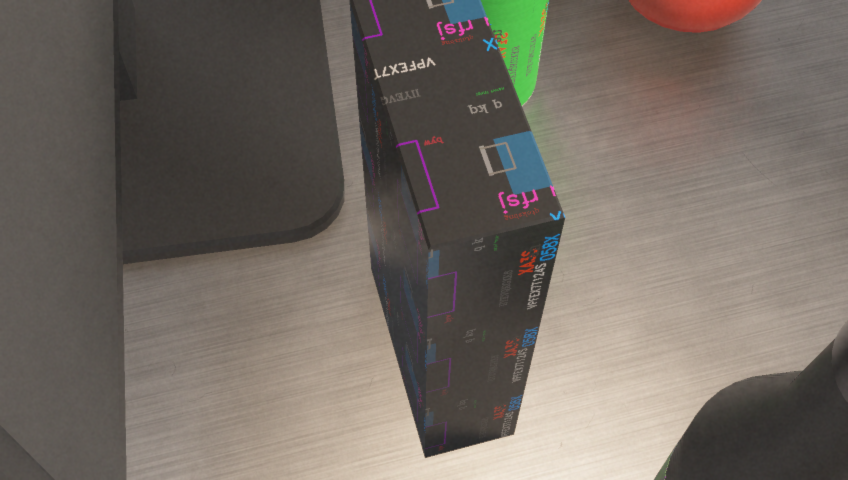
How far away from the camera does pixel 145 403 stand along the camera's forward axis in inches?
17.54

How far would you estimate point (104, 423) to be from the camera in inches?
12.56

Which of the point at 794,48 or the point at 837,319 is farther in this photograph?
the point at 794,48

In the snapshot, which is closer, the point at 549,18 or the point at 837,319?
the point at 837,319

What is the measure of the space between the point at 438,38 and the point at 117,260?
138mm

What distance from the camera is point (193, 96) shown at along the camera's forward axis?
508 mm

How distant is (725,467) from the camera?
0.896 feet

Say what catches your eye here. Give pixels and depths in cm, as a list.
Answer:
- box (452, 214): 28.6 cm

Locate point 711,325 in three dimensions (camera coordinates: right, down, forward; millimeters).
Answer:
(123, 36, 464)

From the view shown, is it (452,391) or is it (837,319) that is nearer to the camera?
(452,391)

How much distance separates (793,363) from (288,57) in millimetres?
268

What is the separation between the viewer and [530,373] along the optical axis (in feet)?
1.49

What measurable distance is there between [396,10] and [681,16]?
228 millimetres

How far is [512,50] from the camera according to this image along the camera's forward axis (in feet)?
1.54

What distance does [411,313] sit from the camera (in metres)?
0.36

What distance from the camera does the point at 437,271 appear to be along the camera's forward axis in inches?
11.56

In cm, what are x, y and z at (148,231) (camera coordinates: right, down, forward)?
(-12.0, -0.4, 47.3)

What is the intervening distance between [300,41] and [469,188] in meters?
0.26
